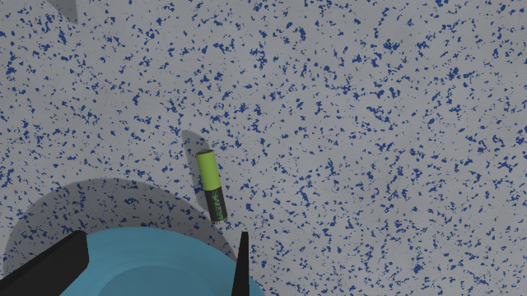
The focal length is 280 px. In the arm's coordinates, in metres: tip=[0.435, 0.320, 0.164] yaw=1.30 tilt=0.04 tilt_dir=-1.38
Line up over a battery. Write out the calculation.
Battery: pixel (212, 186)
Going straight down, the gripper lands at: (208, 182)
Offset right in the image: about 0.001 m
Offset up in the image: about -0.003 m
Image right, in the arm's axes = (cos(yaw), sin(yaw)) = (cos(1.30), sin(1.30)) = (0.267, 0.964)
Image up, in the arm's axes = (-sin(yaw), cos(yaw)) = (-0.964, 0.267)
Move = offset right * image right + offset up * image up = 0.001 * (0.267, 0.964) + (-0.003) * (-0.964, 0.267) = (0.003, 0.000) m
Goal = tip + move = (0.435, 0.320) + (0.003, 0.000) = (0.438, 0.320) m
Length of the move = sqrt(0.003^2 + 0.000^2) = 0.003 m
Lined up already (within 0.02 m)? 0.003 < 0.02, so yes
